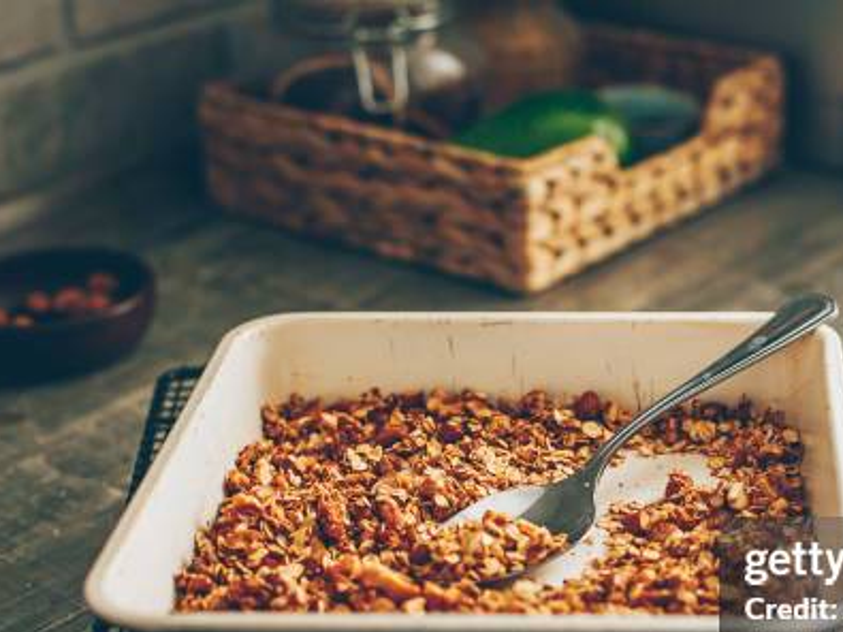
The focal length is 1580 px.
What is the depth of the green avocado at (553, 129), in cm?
116.1
